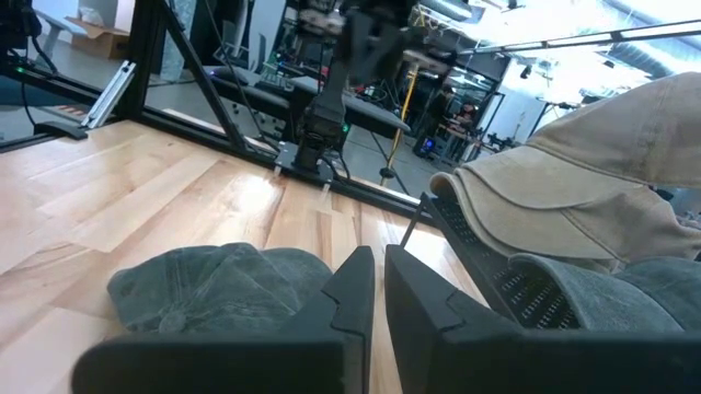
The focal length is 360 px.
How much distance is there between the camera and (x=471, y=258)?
1.024ft

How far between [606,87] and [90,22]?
7.04m

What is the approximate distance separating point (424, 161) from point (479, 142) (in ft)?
2.77

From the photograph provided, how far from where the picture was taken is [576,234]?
1.080ft

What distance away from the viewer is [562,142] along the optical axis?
0.36 meters

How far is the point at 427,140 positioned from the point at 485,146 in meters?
0.84

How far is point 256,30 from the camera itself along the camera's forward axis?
5.14m

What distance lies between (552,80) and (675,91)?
5303 millimetres

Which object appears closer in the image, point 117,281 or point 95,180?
point 117,281

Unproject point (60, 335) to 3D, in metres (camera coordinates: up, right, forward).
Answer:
(-0.097, -0.205, 0.253)

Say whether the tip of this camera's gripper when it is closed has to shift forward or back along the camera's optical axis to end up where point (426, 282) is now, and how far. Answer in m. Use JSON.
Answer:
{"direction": "back", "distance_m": 0.030}

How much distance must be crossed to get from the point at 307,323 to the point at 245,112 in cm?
123.5

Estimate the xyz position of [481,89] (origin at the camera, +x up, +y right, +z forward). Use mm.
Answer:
(1572, 1905, 5030)

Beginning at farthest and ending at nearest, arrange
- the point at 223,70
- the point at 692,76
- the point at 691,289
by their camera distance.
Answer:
the point at 223,70 → the point at 692,76 → the point at 691,289

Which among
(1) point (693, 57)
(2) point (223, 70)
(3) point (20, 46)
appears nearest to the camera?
(3) point (20, 46)

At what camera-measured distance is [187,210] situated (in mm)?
472

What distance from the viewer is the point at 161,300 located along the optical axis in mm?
257

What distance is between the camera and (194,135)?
0.72 meters

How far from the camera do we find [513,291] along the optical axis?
0.27 meters

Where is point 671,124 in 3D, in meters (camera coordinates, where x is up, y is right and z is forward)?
(0.065, 0.278, 0.302)

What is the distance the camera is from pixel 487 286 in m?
0.28

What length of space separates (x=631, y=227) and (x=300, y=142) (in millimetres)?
579

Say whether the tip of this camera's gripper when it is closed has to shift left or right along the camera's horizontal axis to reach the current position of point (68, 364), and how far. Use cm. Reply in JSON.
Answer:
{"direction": "left", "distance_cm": 19.8}

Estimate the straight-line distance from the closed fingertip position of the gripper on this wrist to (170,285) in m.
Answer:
0.21

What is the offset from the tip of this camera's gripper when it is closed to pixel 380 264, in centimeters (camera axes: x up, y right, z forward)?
(-8.0, 4.1, 43.7)

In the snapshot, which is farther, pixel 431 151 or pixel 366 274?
pixel 431 151

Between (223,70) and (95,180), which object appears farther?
(223,70)
